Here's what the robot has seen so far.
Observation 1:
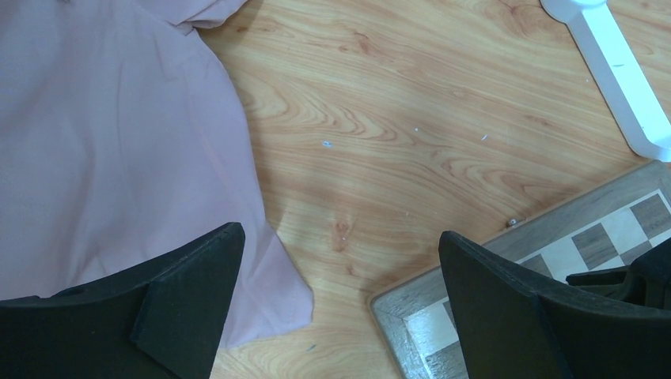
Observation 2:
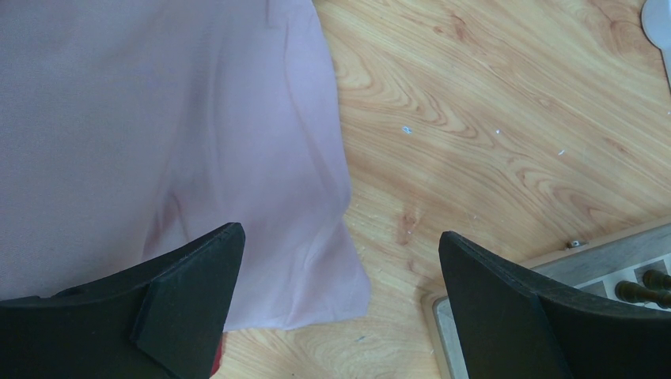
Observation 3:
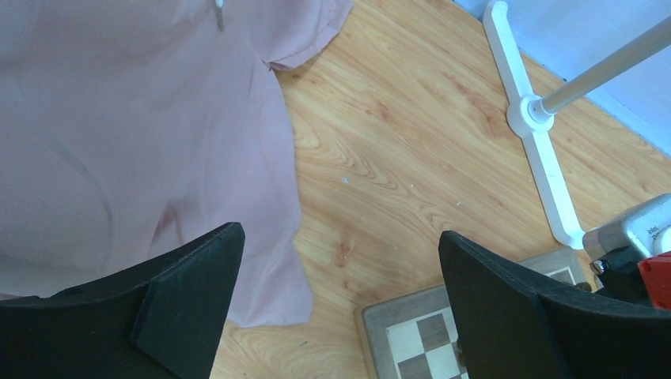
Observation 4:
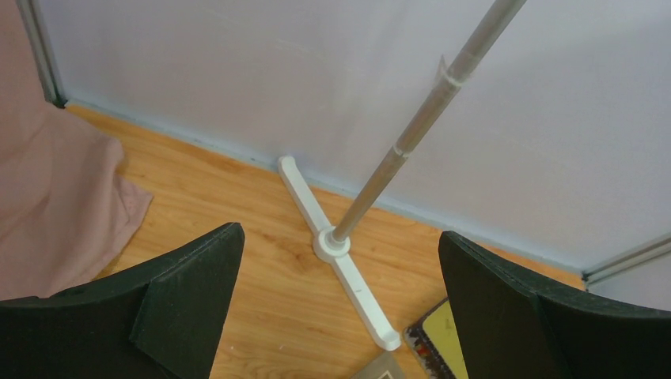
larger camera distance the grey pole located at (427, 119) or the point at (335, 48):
The point at (335, 48).
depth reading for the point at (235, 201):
56.5 cm.
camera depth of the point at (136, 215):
48.3 cm.
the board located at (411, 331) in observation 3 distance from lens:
32.9 cm.
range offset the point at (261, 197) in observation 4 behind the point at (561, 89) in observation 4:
10.2 cm.
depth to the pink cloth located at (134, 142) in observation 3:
19.9 cm.
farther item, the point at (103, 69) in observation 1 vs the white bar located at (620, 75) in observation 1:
The white bar located at (620, 75) in observation 1.
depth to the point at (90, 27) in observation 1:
19.8 cm.
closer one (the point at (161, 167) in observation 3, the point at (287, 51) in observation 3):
The point at (161, 167) in observation 3.
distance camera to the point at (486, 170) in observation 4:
61.8 cm.
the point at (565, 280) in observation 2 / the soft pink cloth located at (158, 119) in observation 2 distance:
30.3 cm.
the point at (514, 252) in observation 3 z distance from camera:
42.1 cm.
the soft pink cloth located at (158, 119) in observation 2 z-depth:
15.6 cm.
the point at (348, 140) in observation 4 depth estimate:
59.6 cm.
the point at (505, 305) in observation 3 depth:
8.8 cm.
